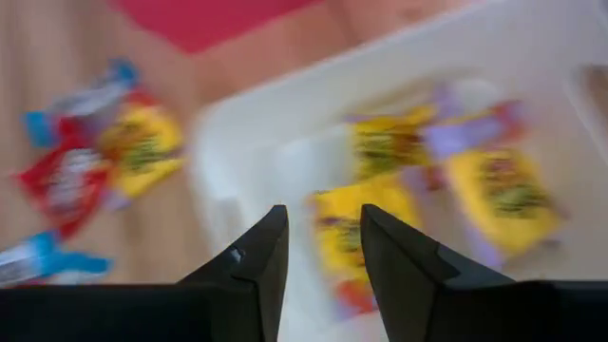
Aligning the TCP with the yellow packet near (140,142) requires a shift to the left.
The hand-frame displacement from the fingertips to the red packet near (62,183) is 190 mm left, 35 mm down and 114 mm forward.
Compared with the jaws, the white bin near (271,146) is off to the left.
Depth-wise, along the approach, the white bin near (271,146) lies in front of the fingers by 115 mm.
